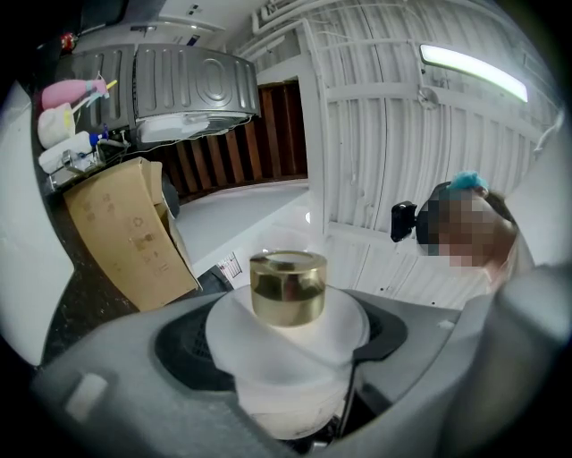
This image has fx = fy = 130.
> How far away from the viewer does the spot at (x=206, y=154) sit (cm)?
Somewhere near 178.5 cm.
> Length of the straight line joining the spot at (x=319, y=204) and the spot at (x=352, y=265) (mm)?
Somewhere around 1342 mm.
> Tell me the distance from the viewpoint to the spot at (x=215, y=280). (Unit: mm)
Around 1002 mm.
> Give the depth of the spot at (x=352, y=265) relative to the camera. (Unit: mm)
I'd estimate 2261 mm.
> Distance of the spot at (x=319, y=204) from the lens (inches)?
70.9 in from the camera.
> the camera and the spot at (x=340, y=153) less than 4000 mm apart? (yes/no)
Yes
